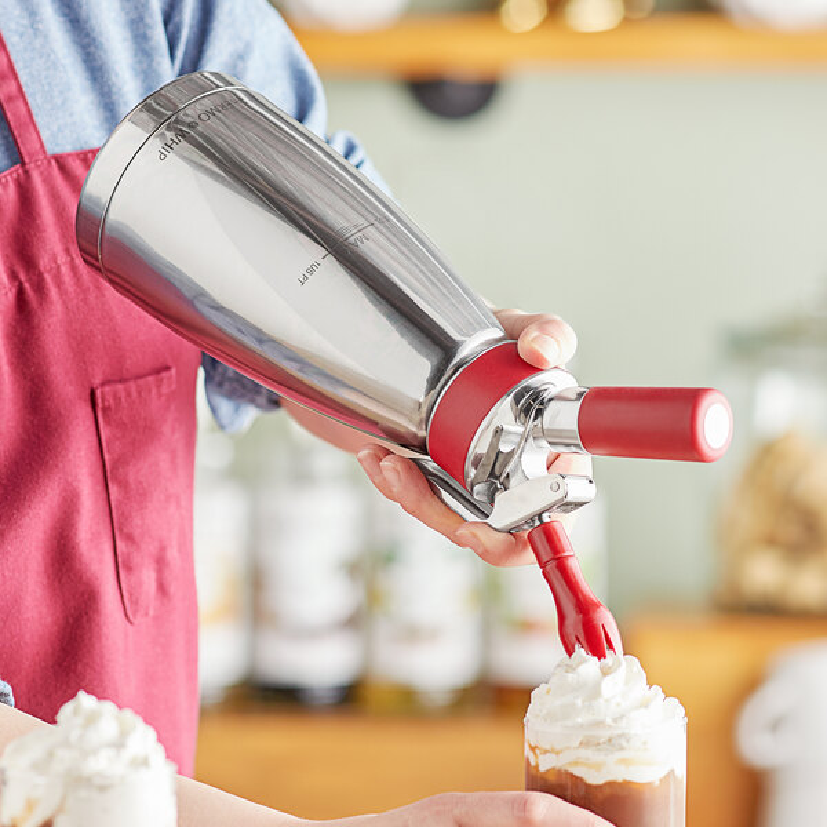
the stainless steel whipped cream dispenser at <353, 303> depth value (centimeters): 82.8
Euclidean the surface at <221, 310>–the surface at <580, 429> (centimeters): 18.8
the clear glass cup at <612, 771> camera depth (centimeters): 78.3
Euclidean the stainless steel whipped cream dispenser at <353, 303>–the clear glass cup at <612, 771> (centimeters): 23.5
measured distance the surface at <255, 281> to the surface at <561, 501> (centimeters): 17.7
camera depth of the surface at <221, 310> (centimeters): 85.4
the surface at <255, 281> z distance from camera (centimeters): 84.3
